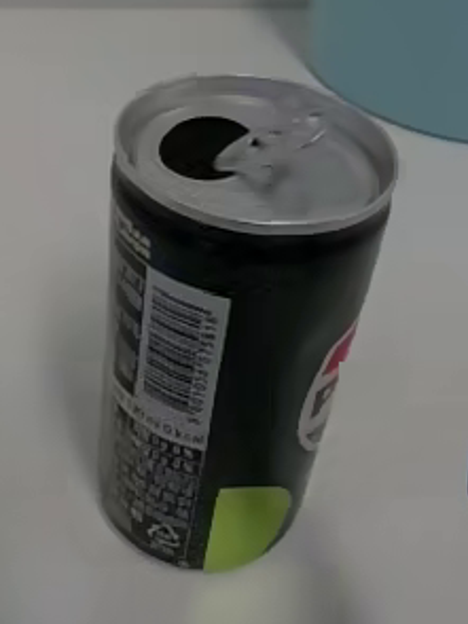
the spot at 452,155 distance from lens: 36.3 cm
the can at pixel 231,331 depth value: 14.8 cm
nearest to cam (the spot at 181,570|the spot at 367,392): The spot at 181,570
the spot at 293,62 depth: 41.0 cm
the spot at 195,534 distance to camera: 18.9 cm
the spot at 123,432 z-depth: 18.0 cm
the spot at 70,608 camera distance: 18.7 cm
